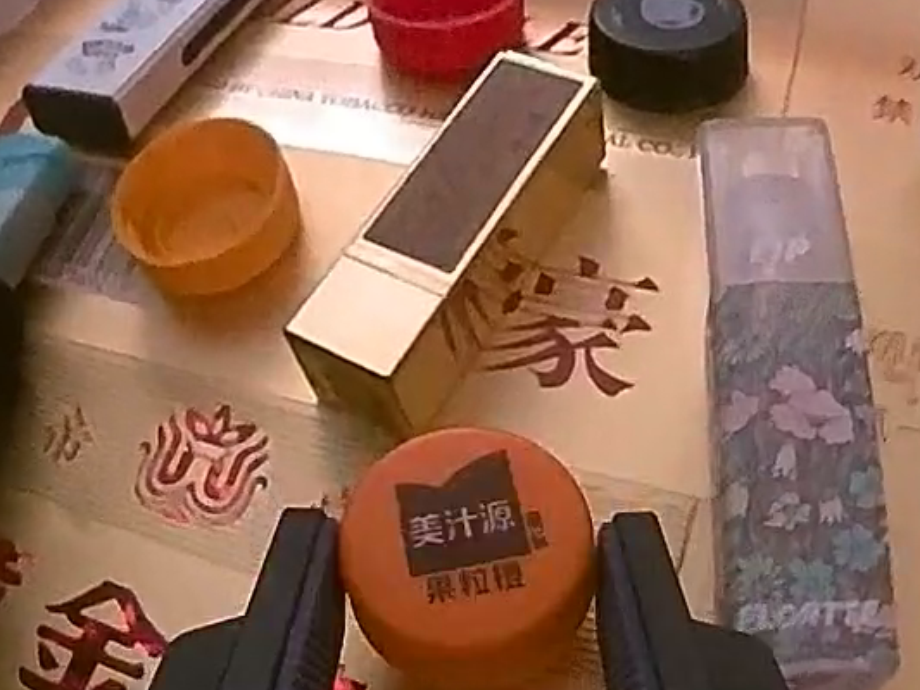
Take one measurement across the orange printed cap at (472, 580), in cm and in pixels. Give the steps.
Real size ≈ 3.1 cm
Edge pixels: (451, 428), (488, 688)
Size in pixels = sqrt((488 - 451)^2 + (688 - 428)^2) = 263 px
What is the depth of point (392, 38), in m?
0.197
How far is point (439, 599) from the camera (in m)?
0.113
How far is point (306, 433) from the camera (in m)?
0.152
